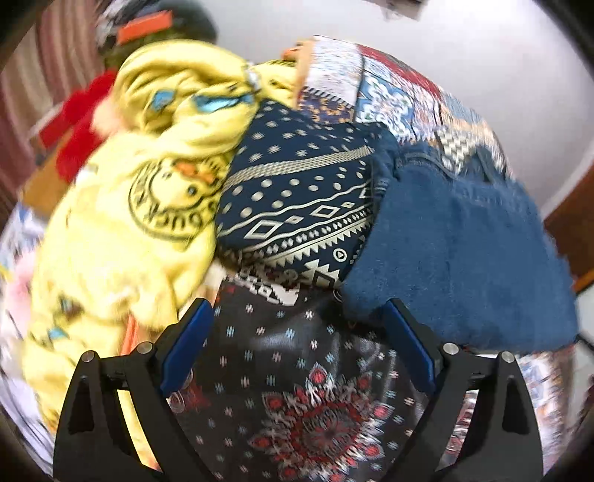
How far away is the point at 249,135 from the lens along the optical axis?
0.218 metres

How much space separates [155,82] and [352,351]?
33.6 centimetres

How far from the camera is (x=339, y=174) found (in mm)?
221

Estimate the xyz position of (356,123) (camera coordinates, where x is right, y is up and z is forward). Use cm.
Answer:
(8.9, 17.9, 30.9)

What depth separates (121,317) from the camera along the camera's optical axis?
12.8cm

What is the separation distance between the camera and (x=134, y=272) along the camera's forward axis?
137 millimetres

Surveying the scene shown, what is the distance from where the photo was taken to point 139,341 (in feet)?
0.419

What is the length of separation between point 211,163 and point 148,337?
171 mm

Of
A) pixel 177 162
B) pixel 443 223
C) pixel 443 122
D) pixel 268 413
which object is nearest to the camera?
pixel 268 413

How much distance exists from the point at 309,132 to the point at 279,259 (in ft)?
0.537

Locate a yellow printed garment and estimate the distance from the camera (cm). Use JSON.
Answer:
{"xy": [123, 208], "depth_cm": 16.8}

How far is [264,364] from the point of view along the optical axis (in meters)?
0.129

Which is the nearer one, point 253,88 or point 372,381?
point 372,381

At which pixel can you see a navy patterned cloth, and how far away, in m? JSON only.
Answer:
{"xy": [297, 208], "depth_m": 0.184}

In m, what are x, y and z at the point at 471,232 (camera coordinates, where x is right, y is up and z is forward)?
(0.164, 0.007, 0.171)

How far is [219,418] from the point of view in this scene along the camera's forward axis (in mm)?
109

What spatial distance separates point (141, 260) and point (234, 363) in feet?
0.341

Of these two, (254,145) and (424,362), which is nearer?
(424,362)

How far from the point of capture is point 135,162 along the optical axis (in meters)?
0.188
